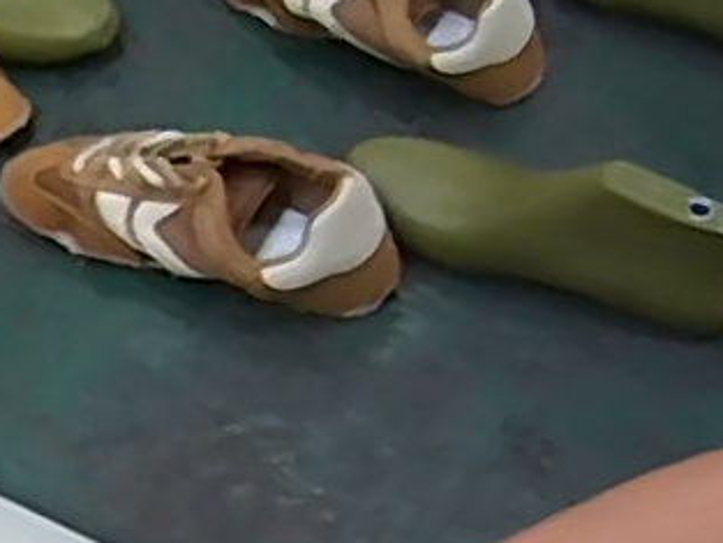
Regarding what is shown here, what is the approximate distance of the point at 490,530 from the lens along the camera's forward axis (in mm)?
684

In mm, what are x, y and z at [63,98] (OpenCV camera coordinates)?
(-200, -117, 901)

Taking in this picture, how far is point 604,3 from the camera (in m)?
0.922

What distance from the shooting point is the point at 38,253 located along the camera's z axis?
81.1cm

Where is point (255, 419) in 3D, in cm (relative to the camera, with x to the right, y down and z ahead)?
(-5.8, 8.1, 71.9)

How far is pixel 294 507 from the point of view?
0.683 meters

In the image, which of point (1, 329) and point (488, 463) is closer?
point (488, 463)

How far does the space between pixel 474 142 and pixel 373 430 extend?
0.753 feet

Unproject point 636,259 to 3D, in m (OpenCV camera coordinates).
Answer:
(0.158, -0.007, 0.748)

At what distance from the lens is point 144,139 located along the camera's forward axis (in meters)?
0.782

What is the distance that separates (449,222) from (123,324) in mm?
200

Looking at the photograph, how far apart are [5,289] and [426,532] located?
0.298 meters

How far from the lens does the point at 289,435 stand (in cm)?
71.0

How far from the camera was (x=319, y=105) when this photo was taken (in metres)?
0.884

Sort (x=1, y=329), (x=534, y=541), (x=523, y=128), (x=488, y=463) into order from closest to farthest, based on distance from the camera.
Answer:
(x=534, y=541) < (x=488, y=463) < (x=1, y=329) < (x=523, y=128)

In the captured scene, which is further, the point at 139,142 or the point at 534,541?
the point at 139,142

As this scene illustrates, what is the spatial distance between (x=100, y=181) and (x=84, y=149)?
0.105ft

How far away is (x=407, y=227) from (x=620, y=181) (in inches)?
5.49

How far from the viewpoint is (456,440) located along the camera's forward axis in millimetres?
692

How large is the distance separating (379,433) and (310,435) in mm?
38

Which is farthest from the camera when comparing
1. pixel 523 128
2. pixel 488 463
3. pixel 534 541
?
pixel 523 128

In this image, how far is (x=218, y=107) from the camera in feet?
2.947

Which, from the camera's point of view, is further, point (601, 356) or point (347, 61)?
point (347, 61)
